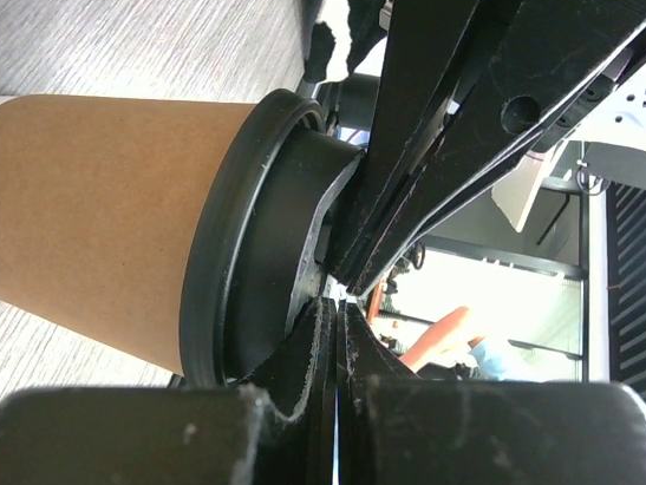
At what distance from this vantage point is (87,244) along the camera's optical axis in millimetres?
107

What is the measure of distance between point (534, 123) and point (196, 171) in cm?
7.8

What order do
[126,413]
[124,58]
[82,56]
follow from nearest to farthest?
1. [126,413]
2. [82,56]
3. [124,58]

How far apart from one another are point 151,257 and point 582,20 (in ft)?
0.324

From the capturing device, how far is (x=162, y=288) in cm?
10.3

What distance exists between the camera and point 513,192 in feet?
3.857

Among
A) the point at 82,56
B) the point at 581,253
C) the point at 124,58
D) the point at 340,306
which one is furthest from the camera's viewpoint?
the point at 581,253

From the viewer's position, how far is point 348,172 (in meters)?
0.123

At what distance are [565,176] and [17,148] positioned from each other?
17.015 ft

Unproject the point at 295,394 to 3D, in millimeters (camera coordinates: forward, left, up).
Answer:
(72, 4, -24)

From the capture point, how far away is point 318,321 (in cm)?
11.7

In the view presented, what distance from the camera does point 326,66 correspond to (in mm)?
427

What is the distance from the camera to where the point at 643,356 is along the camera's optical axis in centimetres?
329.7

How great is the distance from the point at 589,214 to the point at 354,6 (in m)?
4.621

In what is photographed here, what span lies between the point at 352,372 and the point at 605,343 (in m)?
4.448

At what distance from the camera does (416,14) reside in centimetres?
10.2

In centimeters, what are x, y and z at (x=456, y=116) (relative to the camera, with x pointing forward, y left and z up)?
(11.2, -3.2, 3.1)

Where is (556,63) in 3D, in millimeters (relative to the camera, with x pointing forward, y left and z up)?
(92, -48, 37)

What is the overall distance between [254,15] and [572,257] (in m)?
4.556

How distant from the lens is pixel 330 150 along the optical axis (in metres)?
0.122

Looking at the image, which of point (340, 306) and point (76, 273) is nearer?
point (76, 273)

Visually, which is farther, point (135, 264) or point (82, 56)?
point (82, 56)

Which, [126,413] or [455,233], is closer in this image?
[126,413]
